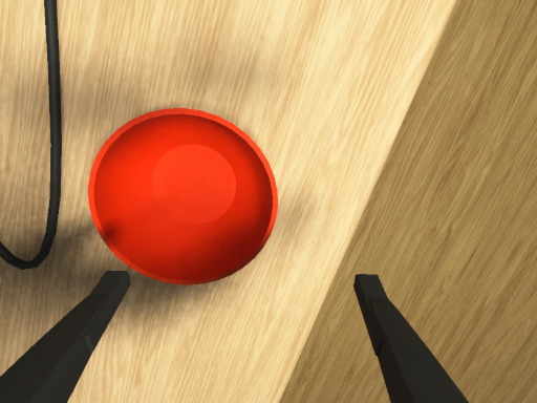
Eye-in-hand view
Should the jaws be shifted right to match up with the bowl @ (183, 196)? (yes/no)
No.

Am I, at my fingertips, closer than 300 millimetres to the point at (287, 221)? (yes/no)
Yes.

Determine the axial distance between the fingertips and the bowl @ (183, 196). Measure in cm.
10.3 centimetres.

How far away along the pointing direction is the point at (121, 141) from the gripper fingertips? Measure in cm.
7.7 centimetres.

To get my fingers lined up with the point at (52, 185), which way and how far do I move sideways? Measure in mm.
131 millimetres to the left.

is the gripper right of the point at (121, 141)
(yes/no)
Yes.

